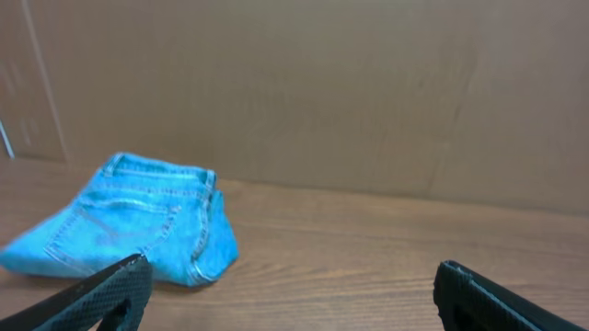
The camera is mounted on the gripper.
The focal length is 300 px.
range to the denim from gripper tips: 16.0 inches
